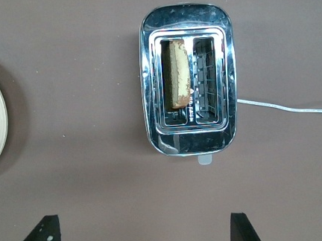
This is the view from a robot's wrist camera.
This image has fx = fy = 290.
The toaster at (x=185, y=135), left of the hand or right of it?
right
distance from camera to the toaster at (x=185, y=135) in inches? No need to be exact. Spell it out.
nineteen inches
